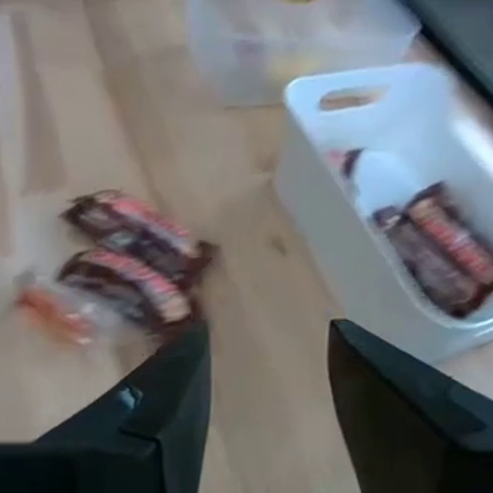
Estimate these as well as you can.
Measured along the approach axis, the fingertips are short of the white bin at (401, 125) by 12.0 inches.
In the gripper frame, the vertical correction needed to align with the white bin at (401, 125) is 1.0 inches up.
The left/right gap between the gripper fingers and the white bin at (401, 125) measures 4.8 inches to the right.
